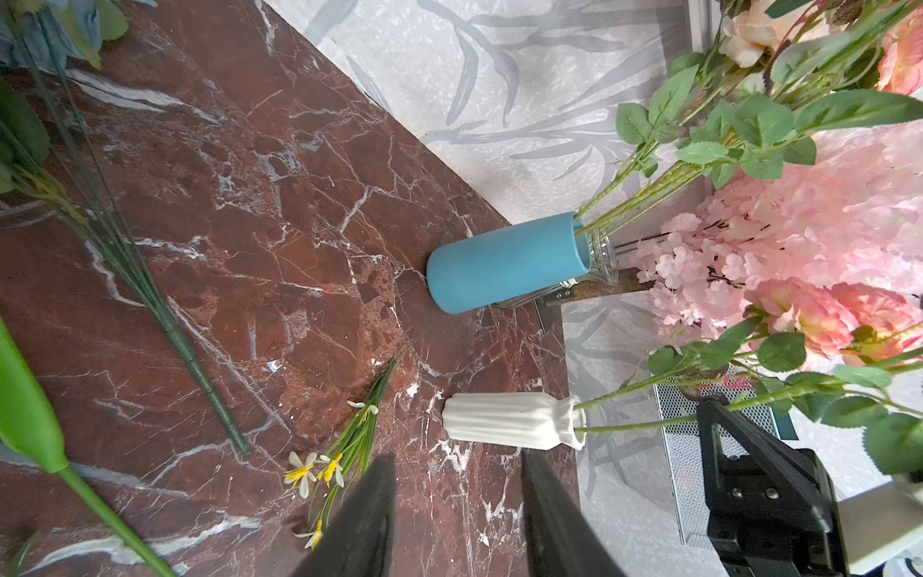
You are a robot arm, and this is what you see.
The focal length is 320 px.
Input: How far must I push the gripper forward so the fingertips line up with the stem at (142, 547)?
A) 50 mm
B) 11 mm
C) 18 mm
D) 30 mm
Output: A
Input: How far must you still advance to be level with the white ribbed vase?
A) 64 mm
B) 205 mm
C) 94 mm
D) 139 mm
Output: B
Input: Report fingertip-to-pink flower at (803, 307) range.
A) 1294 mm
B) 647 mm
C) 323 mm
Output: C
